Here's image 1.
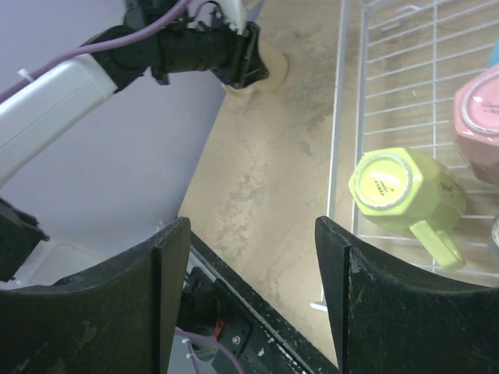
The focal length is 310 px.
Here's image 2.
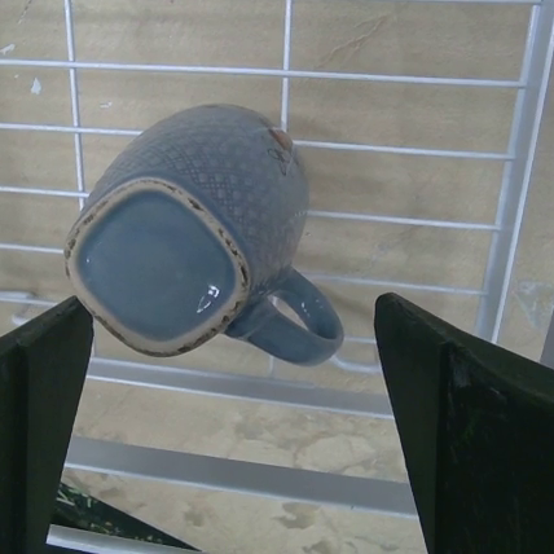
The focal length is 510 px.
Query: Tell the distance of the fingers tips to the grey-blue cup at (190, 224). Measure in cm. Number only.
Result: 4.4
